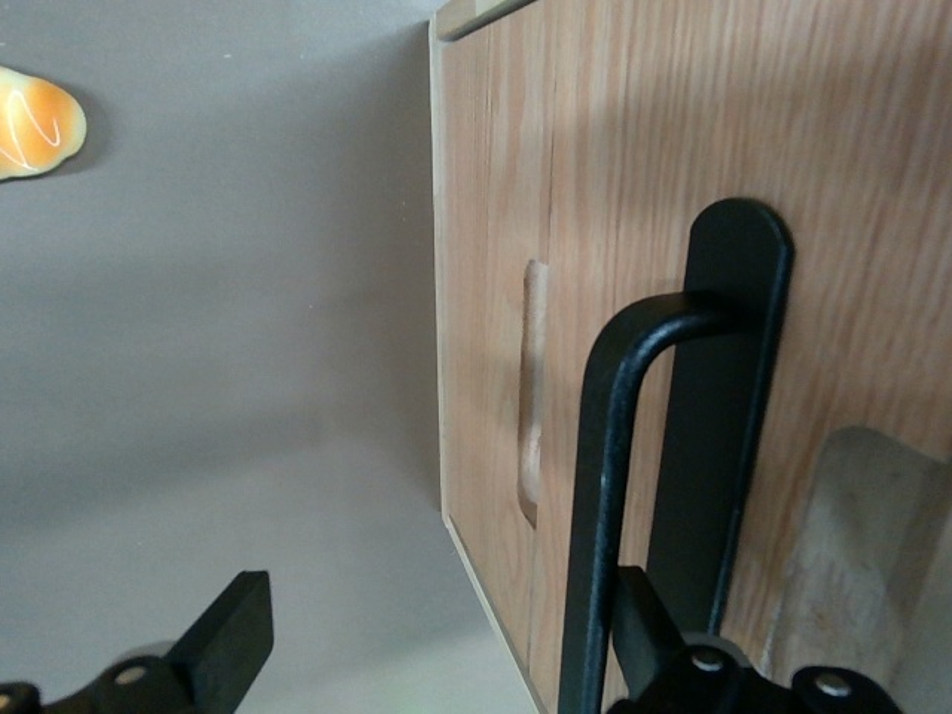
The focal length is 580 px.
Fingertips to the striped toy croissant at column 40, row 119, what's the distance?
Close to 26.6 centimetres.

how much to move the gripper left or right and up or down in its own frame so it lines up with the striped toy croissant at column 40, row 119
To center the striped toy croissant at column 40, row 119 on the tool axis, the gripper moves 18.6 centimetres left and 14.5 centimetres up.

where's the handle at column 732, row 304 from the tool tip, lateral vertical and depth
6.8 centimetres right, 7.1 centimetres up and 2.5 centimetres back to reach the handle at column 732, row 304.

